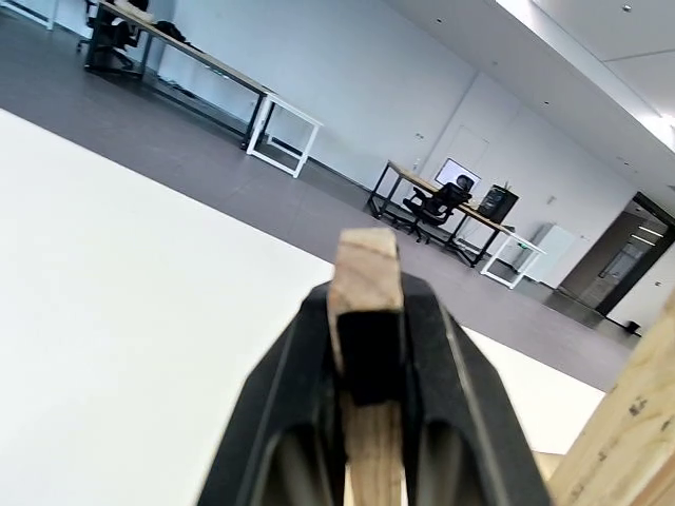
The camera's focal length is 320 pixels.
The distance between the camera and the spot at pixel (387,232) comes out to 0.08 metres.
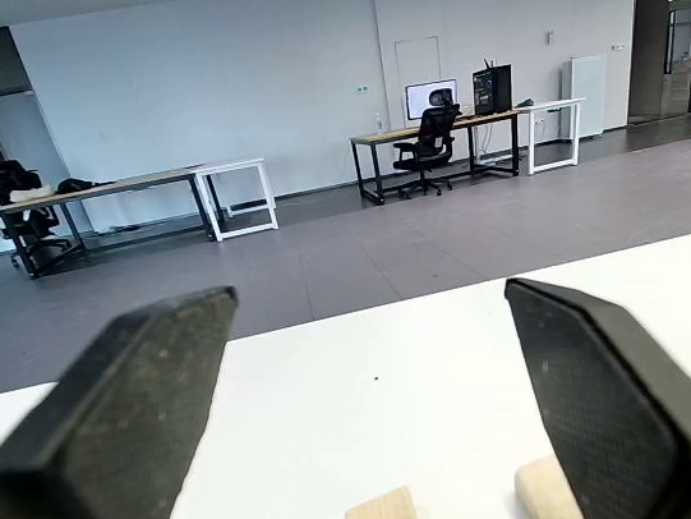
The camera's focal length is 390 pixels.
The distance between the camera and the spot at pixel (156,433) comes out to 0.06 metres.
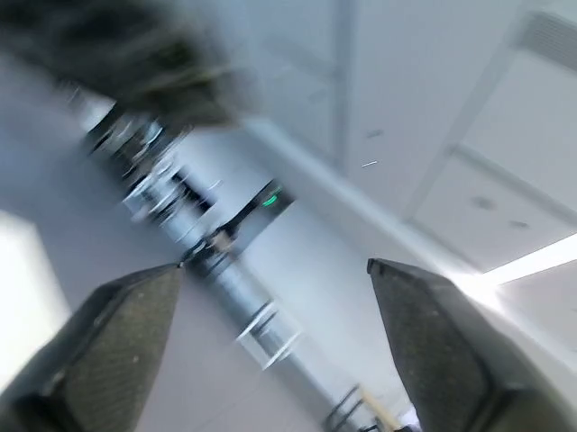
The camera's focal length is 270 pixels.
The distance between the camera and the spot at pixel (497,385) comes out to 0.05 metres.
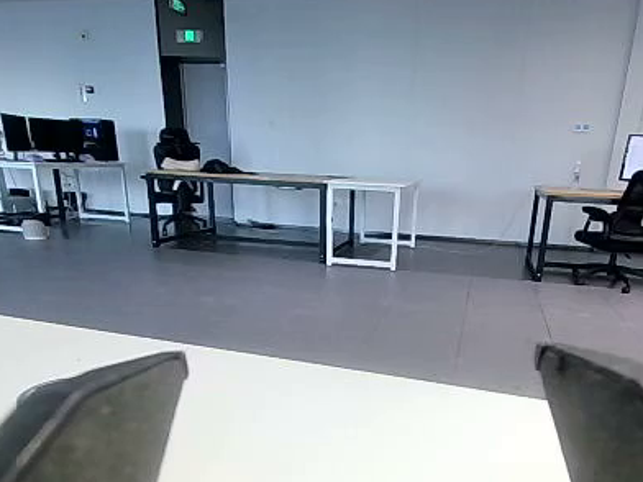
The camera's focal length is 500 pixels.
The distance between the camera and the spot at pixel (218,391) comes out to 0.42 metres.
